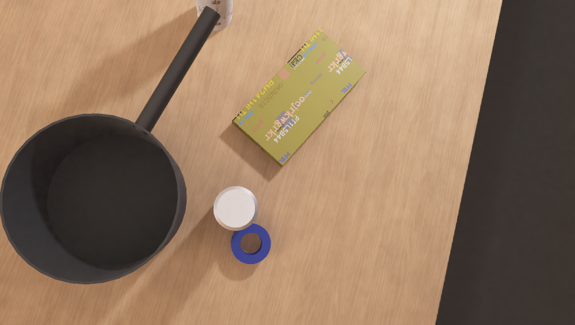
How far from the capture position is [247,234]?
0.61 metres

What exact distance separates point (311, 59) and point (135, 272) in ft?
1.35

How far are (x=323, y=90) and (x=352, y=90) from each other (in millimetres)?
58

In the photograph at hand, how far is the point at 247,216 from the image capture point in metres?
0.48

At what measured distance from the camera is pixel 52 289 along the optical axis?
1.855 ft

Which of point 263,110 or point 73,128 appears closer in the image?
point 73,128

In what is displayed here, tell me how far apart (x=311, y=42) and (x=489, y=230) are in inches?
17.94

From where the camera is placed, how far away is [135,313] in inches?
22.74

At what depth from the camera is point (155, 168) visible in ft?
1.97

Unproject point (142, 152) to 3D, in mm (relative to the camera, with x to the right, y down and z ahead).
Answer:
(-213, -15, 599)

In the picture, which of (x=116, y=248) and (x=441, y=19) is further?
(x=441, y=19)

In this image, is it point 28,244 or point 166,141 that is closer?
point 28,244

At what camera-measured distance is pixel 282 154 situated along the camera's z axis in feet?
2.01

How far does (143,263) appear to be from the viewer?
1.569 feet

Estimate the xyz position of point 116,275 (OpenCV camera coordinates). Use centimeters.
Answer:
(-20.2, 13.4, 48.4)

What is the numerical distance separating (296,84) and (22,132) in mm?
401

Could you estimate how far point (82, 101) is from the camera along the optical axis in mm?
598
